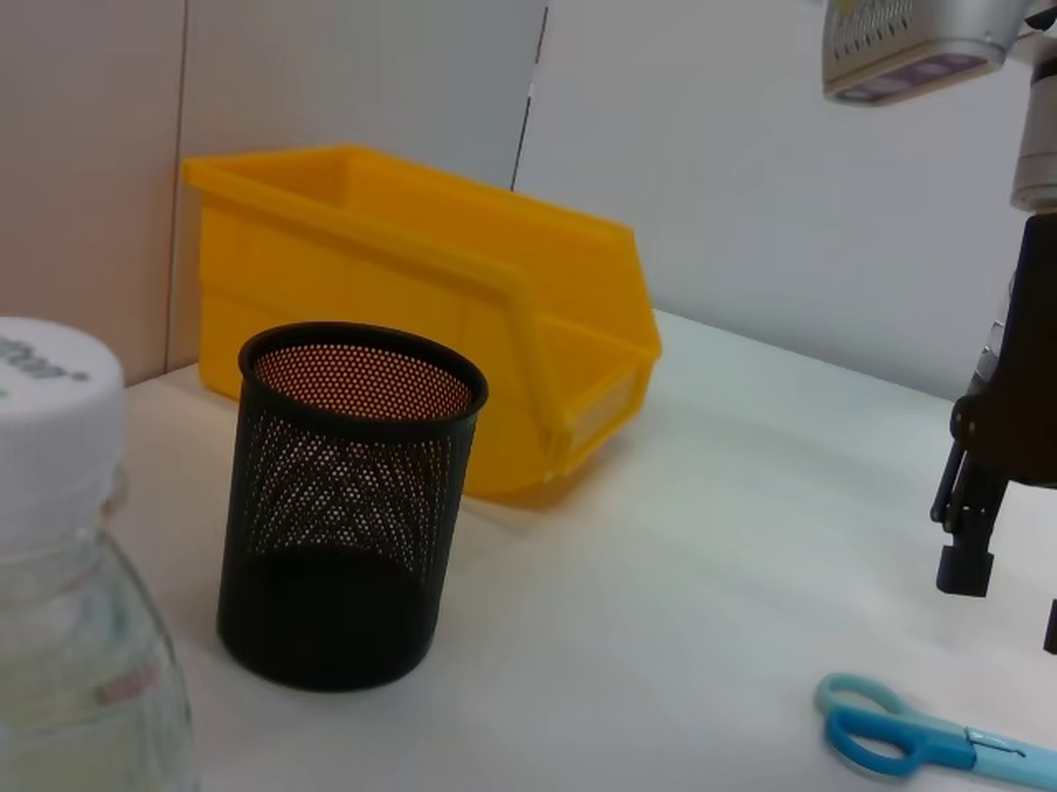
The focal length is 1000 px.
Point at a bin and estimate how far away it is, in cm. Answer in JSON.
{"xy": [448, 281], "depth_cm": 43.3}
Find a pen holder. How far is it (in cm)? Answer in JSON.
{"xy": [350, 497], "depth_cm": 31.4}
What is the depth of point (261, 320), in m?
0.49
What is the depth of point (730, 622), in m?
0.42
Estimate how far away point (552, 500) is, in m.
0.49
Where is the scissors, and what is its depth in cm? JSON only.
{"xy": [925, 744], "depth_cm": 36.4}
